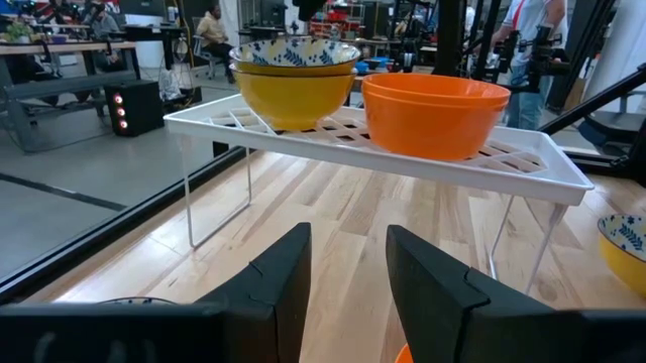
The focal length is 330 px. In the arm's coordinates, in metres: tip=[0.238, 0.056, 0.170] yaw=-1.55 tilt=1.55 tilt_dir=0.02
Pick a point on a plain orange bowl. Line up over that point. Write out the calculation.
Plain orange bowl: at (436, 131)
Where the gripper would land: below the image
Error right in the image ≈ 0.070 m
Error up in the image ≈ 0.145 m
Image right, in the arm's axes = (cos(yaw), sin(yaw)) = (cos(-1.55), sin(-1.55)) = (0.021, -1.000)
Image up, in the arm's axes = (-sin(yaw), cos(yaw)) = (1.000, 0.021)
Move = error right × image right + error up × image up = 0.070 × (0.021, -1.000) + 0.145 × (1.000, 0.021) = (0.146, -0.067) m
Target = tip + move = (0.238, 0.056) + (0.146, -0.067) = (0.384, -0.011) m
Distance to move = √(0.146² + (-0.067)²) = 0.161 m
Already lined up (within 0.02 m)? 0.161 ≥ 0.02, so no
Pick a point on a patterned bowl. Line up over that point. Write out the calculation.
Patterned bowl: at (622, 227)
Where the gripper would land: below the image
Error right in the image ≈ 0.345 m
Error up in the image ≈ 0.247 m
Image right, in the arm's axes = (cos(yaw), sin(yaw)) = (cos(-1.55), sin(-1.55)) = (0.021, -1.000)
Image up, in the arm's axes = (-sin(yaw), cos(yaw)) = (1.000, 0.021)
Move = error right × image right + error up × image up = 0.345 × (0.021, -1.000) + 0.247 × (1.000, 0.021) = (0.254, -0.340) m
Target = tip + move = (0.238, 0.056) + (0.254, -0.340) = (0.492, -0.284) m
Distance to move = √(0.254² + (-0.340)²) = 0.424 m
Already lined up (within 0.02 m)? 0.424 ≥ 0.02, so no
